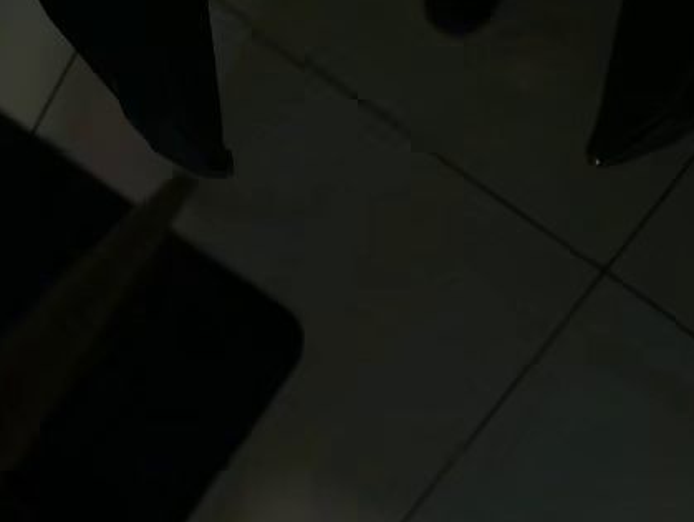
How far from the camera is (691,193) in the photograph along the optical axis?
0.659m

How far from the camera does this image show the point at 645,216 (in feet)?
2.202

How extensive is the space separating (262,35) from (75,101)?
0.769 feet

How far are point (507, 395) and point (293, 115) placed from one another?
393 mm

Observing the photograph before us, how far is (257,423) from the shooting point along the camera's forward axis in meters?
0.812

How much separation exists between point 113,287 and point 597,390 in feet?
1.701

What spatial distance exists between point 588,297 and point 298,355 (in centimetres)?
33.4

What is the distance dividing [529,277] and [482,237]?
2.61 inches

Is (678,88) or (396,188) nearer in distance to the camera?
(678,88)

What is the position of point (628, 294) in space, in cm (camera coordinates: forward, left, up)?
(69.1, -30.0, -3.5)

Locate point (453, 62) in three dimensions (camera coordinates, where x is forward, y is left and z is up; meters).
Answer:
(0.668, -0.110, 0.205)

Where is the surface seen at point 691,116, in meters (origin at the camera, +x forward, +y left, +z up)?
(0.084, -0.045, 0.019)

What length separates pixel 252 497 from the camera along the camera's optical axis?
0.835 meters

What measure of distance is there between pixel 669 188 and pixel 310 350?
16.93 inches

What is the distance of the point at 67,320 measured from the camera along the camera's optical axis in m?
0.438

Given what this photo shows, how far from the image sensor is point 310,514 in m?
0.827

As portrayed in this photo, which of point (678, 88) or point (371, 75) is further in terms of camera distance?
point (371, 75)

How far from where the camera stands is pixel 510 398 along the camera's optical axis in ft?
2.435

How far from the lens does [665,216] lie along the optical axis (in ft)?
2.191

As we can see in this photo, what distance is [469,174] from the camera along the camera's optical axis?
692mm

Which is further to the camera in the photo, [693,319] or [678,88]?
[693,319]
